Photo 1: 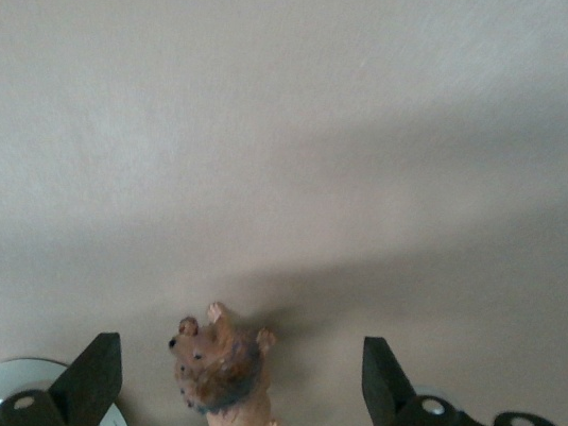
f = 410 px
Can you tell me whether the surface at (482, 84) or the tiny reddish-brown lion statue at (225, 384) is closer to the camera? tiny reddish-brown lion statue at (225, 384)
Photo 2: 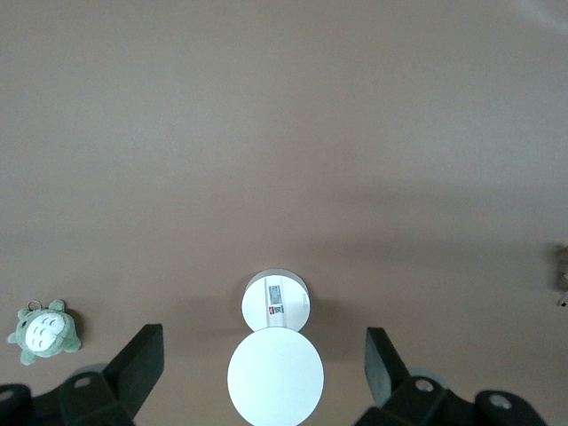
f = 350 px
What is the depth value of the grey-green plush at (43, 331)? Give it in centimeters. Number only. 56.7
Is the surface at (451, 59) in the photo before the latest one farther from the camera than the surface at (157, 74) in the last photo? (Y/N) N
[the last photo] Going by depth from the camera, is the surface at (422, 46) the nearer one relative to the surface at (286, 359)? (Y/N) N
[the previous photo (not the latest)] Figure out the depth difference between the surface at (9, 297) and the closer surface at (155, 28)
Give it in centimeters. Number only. 3.3
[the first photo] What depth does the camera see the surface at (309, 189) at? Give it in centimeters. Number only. 20.8
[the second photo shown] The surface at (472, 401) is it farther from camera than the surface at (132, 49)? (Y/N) Y
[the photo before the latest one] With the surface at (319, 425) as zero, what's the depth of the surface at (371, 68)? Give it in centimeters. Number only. -4.0
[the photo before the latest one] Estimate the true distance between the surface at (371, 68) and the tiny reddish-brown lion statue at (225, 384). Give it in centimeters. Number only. 15.4
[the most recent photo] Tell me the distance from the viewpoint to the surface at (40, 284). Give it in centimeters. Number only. 61.4
